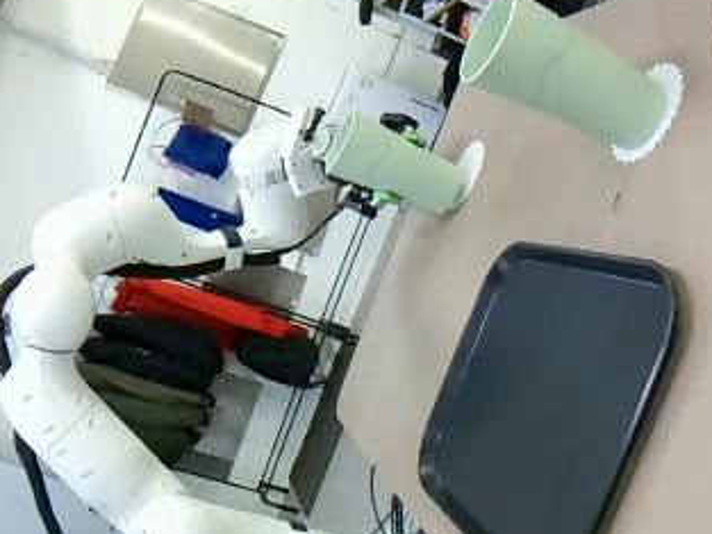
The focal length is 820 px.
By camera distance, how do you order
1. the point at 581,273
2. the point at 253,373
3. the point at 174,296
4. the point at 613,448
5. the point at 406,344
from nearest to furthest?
the point at 613,448
the point at 581,273
the point at 406,344
the point at 174,296
the point at 253,373

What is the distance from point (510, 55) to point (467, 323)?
321 mm

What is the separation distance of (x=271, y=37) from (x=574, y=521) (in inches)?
162.79

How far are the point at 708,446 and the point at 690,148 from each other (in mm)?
250

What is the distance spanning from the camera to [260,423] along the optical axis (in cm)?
448.6

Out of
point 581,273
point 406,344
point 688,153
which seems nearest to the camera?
point 688,153

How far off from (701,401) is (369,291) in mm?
4087

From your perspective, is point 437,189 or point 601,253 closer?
point 601,253

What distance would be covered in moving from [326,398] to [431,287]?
356.8 centimetres

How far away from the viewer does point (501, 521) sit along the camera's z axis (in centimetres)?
65.1

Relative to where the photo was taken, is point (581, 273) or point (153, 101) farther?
point (153, 101)

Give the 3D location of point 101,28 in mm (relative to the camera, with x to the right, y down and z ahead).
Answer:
(-1375, -1323, 4229)

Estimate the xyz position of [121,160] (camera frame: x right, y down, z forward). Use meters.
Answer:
(-1.251, -0.594, 4.295)

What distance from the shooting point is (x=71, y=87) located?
423.0cm

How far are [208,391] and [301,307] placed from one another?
2.356ft

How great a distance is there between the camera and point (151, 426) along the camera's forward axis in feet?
13.243

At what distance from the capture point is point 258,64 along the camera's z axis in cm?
437.6

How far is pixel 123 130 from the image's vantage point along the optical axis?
428.7 centimetres

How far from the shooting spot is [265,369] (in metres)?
4.200

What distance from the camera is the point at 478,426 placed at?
75.9 centimetres

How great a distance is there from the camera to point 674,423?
49.8cm

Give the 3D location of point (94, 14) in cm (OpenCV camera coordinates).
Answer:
(-141.6, -140.3, 422.0)

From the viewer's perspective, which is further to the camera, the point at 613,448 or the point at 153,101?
the point at 153,101
